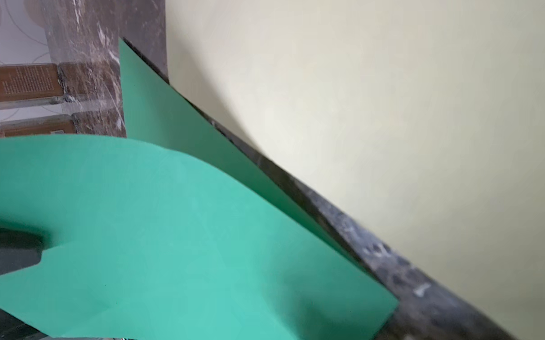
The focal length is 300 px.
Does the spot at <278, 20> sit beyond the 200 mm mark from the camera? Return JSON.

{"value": false}

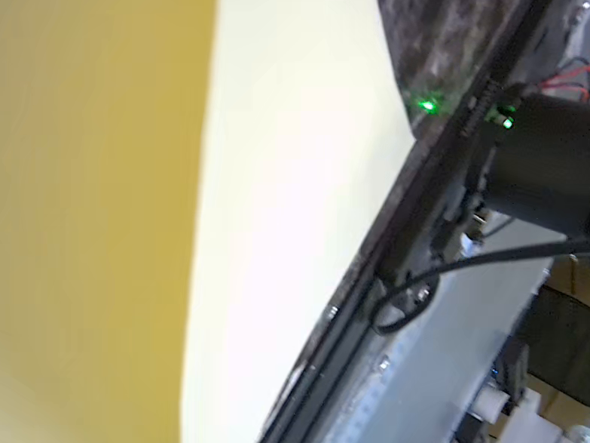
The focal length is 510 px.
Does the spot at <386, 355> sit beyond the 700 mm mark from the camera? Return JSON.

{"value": false}

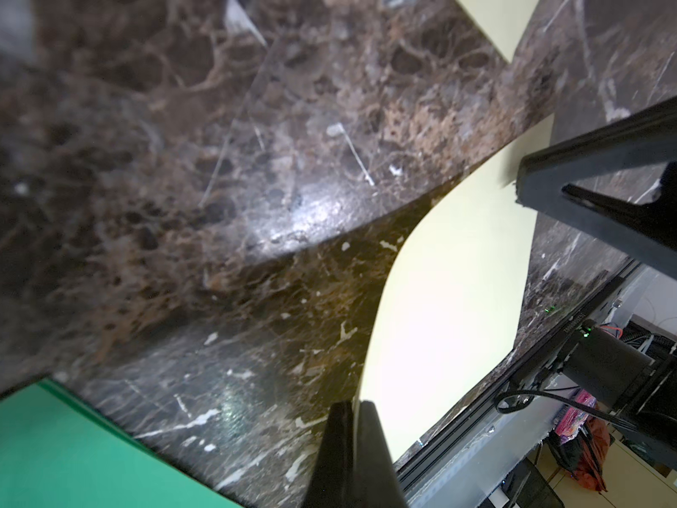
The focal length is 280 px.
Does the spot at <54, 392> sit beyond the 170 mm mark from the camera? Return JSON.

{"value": false}

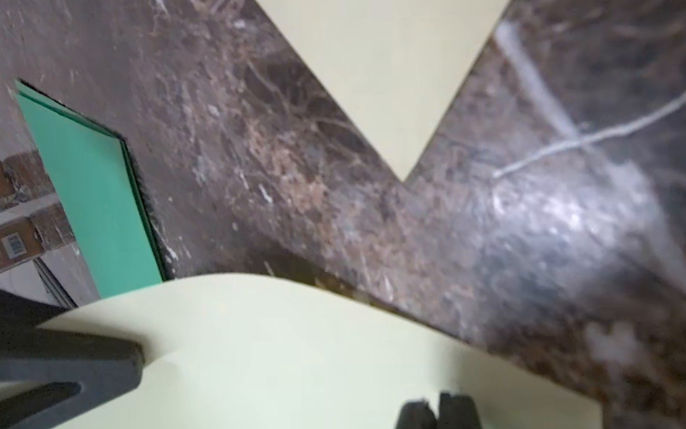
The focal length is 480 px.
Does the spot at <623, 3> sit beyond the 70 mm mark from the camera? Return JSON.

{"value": false}

